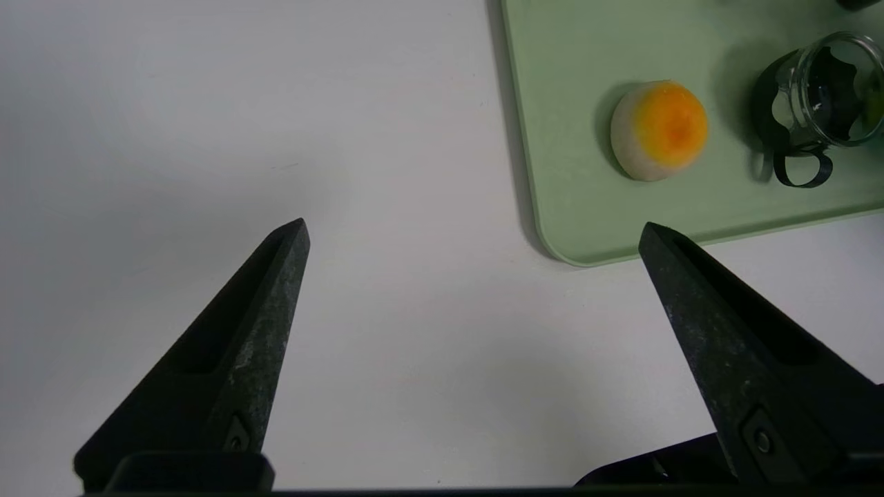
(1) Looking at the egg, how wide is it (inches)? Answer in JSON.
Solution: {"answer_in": 2.5}
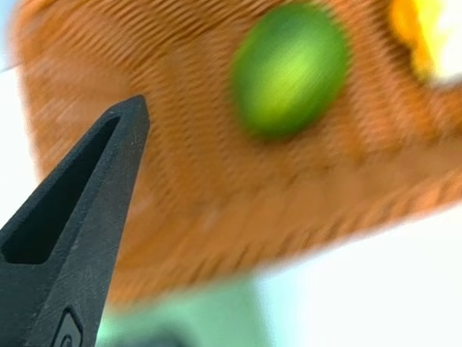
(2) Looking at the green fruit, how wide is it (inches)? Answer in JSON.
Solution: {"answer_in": 2.4}
